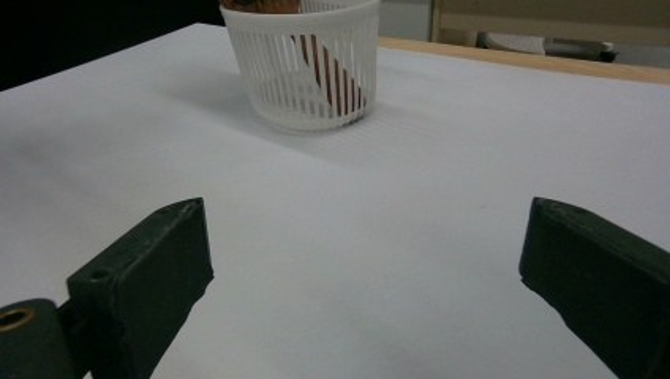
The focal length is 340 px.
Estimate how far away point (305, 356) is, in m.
0.155
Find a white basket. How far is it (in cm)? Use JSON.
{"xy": [305, 52], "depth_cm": 24.9}
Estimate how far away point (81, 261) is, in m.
0.211
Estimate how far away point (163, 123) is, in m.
0.342
